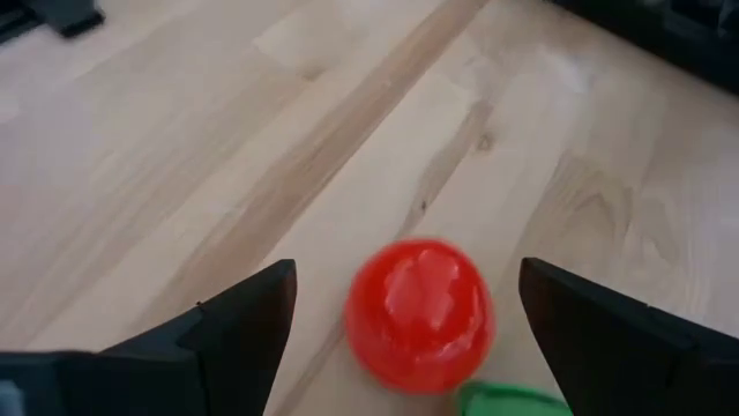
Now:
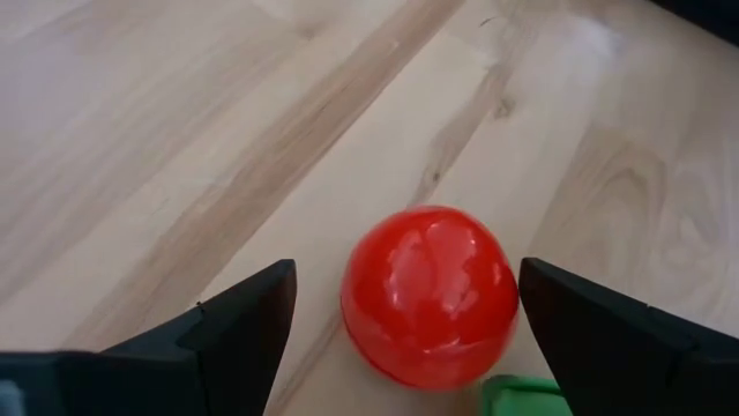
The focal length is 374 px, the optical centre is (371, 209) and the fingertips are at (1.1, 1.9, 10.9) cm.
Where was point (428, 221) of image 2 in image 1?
[419, 250]
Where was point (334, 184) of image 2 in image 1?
[334, 212]
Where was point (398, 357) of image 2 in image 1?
[393, 364]
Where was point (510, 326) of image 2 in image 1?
[487, 340]
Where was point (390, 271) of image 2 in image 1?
[387, 292]
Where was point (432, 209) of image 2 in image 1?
[421, 241]
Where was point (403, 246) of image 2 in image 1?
[398, 271]
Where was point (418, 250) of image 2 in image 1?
[410, 274]
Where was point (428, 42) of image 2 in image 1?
[418, 81]
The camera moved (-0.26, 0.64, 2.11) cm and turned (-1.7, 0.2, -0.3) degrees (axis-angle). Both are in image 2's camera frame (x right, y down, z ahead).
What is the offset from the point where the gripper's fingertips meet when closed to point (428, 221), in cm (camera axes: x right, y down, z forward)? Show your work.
In image 1: (419, 250)
Lens distortion: small
Without the rotation = (419, 250) rotated by (1.7, -0.2, 0.3) degrees = (417, 239)
Disparity in y = 239 - 221 = 18 px
Pixels from centre = 239 - 209 = 30 px
Depth = (focal length × move down - pixels from centre × move ahead) / disparity = (374 × 0.64 - 30 × 2.11) / 18 = (239.36 - 63.3) / 18 = 176.06 / 18 = 9.8 cm
Right of the camera = (x - centre x) × depth / focal length = (428 - 371) × 9.8 / 374 = 1.5 cm
Down from the camera = (y - centre y) × depth / focal length = (221 - 209) × 9.8 / 374 = 0.3 cm
From the fingertips = (right, down, depth) - fingertips = (1.5, 0.3, 9.8) - (1.1, 1.9, 10.9) = (0.4, -1.6, -1.1) cm
Is that point where the fingertips would close? no
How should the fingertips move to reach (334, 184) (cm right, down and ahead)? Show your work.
In image 1: (334, 212)
Lens distortion: small
Without the rotation = (334, 212) rotated by (1.7, -0.2, 0.3) degrees = (333, 201)
Disparity in y = 201 - 184 = 17 px
Pixels from centre = 201 - 209 = -8 px
Depth = (focal length × move down - pixels from centre × move ahead) / disparity = (374 × 0.64 - (-8) × 2.11) / 17 = (239.36 - (-16.88)) / 17 = 256.24 / 17 = 15.1 cm
Right of the camera = (x - centre x) × depth / focal length = (334 - 371) × 15.1 / 374 = -1.5 cm
Down from the camera = (y - centre y) × depth / focal length = (184 - 209) × 15.1 / 374 = -1.0 cm
From the fingertips = (right, down, depth) - fingertips = (-1.5, -1.0, 15.1) - (1.1, 1.9, 10.9) = (-2.6, -2.9, 4.2) cm
Is that point where the fingertips would close? no
